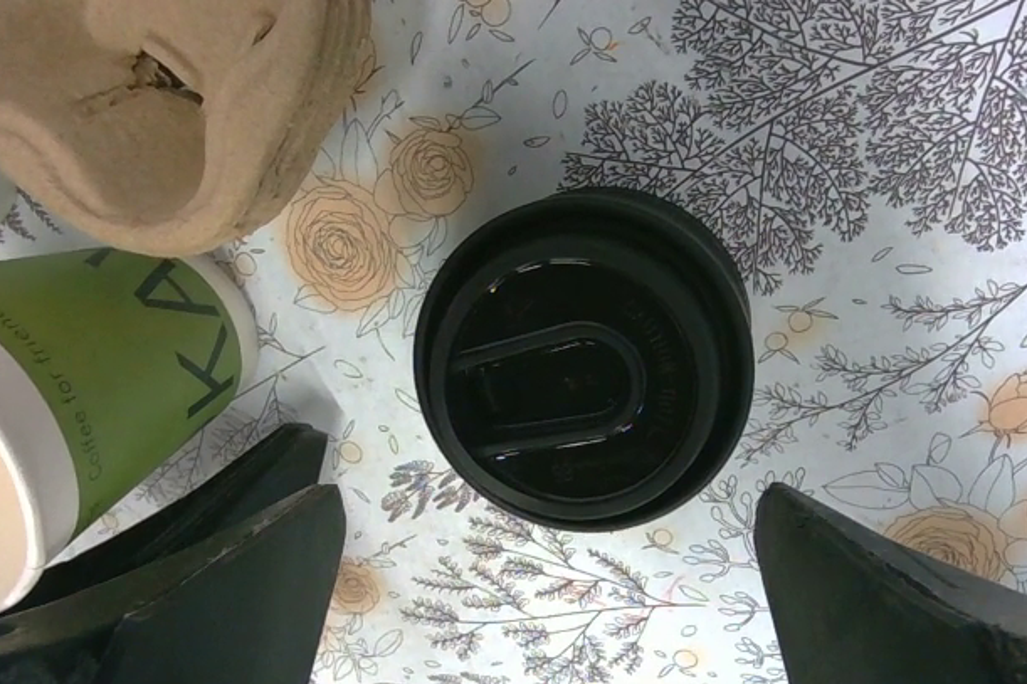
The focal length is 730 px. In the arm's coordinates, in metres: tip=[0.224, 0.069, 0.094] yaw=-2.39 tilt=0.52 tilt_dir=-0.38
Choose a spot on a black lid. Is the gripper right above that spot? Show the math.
Black lid: at (585, 360)
Where the gripper would land: (581, 427)
Gap right in the picture: about 0.000 m
Gap up in the picture: about 0.016 m
Picture right, in the arm's axes = (cos(yaw), sin(yaw)) = (cos(-2.39), sin(-2.39)) = (-0.731, -0.683)
Picture up, in the arm's axes = (-sin(yaw), cos(yaw)) = (0.683, -0.731)
Move = gap right * picture right + gap up * picture up = 0.000 * (-0.731, -0.683) + 0.016 * (0.683, -0.731) = (0.011, -0.012) m
Goal = tip + move = (0.224, 0.069) + (0.011, -0.012) = (0.235, 0.057) m
Length of the move = sqrt(0.011^2 + (-0.012)^2) = 0.016 m
Lined up (within 0.02 m)? 0.016 < 0.02, so yes
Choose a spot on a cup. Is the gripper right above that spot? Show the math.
Cup: at (41, 370)
Where the gripper would land: (581, 427)
Gap right in the picture: about -0.128 m
Gap up in the picture: about 0.017 m
Picture right, in the arm's axes = (cos(yaw), sin(yaw)) = (cos(-2.39), sin(-2.39)) = (-0.731, -0.683)
Picture up, in the arm's axes = (-sin(yaw), cos(yaw)) = (0.683, -0.731)
Move = gap right * picture right + gap up * picture up = -0.128 * (-0.731, -0.683) + 0.017 * (0.683, -0.731) = (0.105, 0.075) m
Goal = tip + move = (0.224, 0.069) + (0.105, 0.075) = (0.329, 0.144) m
Length of the move = sqrt(0.105^2 + 0.075^2) = 0.129 m
Lined up (within 0.02 m)? 0.129 >= 0.02, so no
